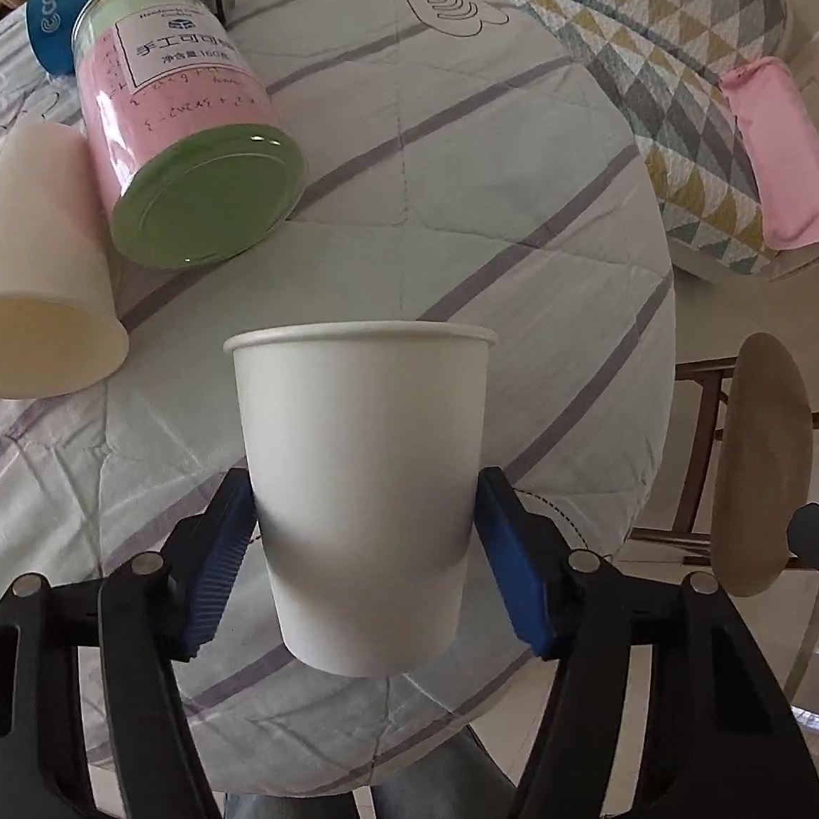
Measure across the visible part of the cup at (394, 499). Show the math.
Real size ≈ 5.4 cm
Edge pixels: (255, 499), (473, 499)
Apparent size = 473 − 255 = 218 px
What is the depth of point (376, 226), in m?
0.165
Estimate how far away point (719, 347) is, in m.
0.986
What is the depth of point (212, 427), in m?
0.145
